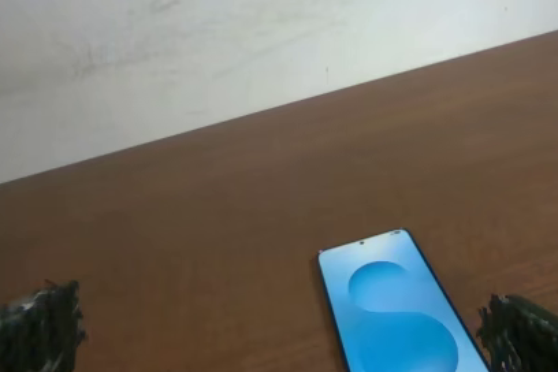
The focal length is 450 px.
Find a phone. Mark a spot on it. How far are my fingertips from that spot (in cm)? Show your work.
Where the fingertips would meet: at (286, 314), depth ≈ 9.5 cm
Phone: at (413, 354), depth ≈ 26.3 cm
Forward = object depth - fingertip depth = 26.3 - 9.5 = 16.8 cm
Right of the fingertips ≈ 7.4 cm
Down from the fingertips ≈ 8.4 cm
Distance = sqrt(forward^2 + right^2 + down^2) = sqrt(16.8^2 + 7.4^2 + 8.4^2) = 20.2 cm
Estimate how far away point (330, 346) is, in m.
0.285
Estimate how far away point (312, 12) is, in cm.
58.7
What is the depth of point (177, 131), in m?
0.639
